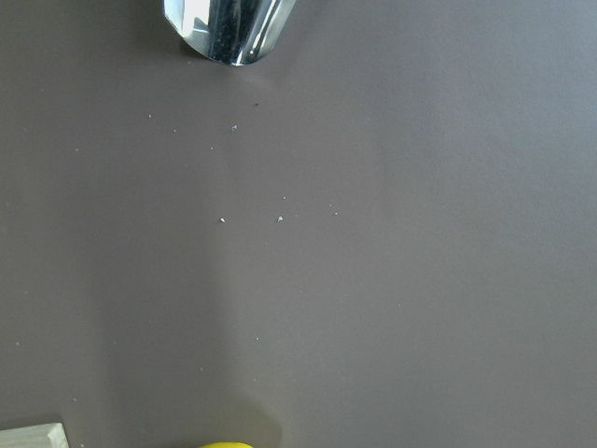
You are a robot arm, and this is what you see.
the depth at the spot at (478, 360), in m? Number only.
0.315
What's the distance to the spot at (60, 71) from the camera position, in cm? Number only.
28.4
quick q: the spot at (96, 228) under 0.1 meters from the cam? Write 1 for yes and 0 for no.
0
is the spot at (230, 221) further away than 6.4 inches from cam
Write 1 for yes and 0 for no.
1
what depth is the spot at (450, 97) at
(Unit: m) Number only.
0.289
